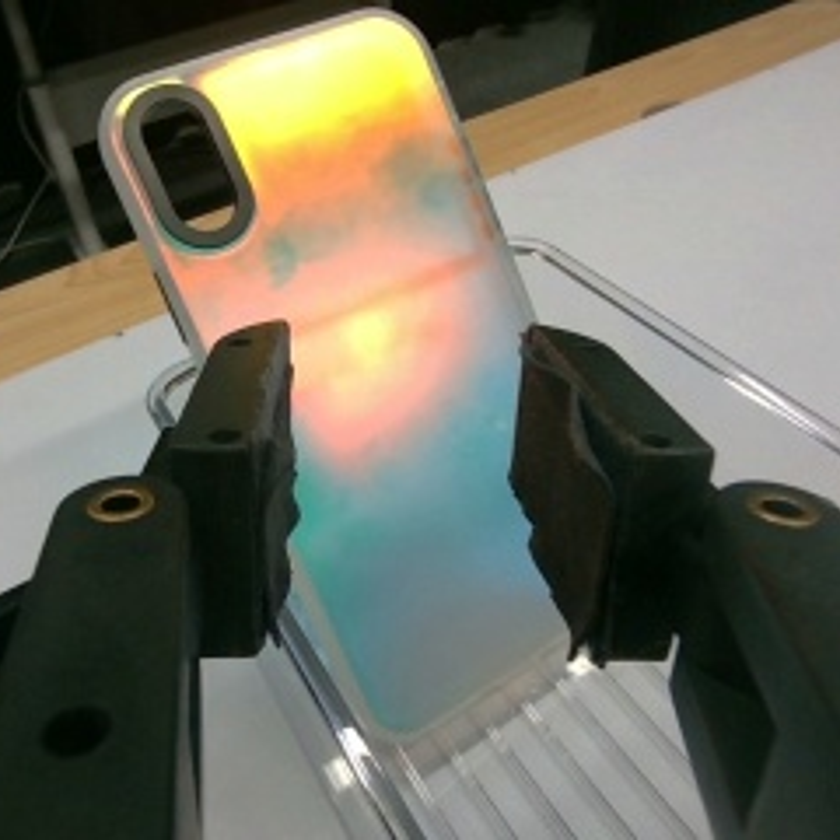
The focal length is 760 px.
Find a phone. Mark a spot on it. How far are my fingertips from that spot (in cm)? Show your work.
Where the fingertips would meet: pixel (421, 434), depth ≈ 11.2 cm
Phone: pixel (355, 250), depth ≈ 16.1 cm
Forward = object depth − fingertip depth = 16.1 − 11.2 = 4.9 cm
Right of the fingertips ≈ -1.0 cm
Down from the fingertips ≈ -3.8 cm
Total distance = √(forward² + right² + down²) = √(4.9² + (-1.0)² + (-3.8)²) = 6.3 cm
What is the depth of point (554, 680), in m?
0.18
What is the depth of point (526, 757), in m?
0.16
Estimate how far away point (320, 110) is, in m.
0.16
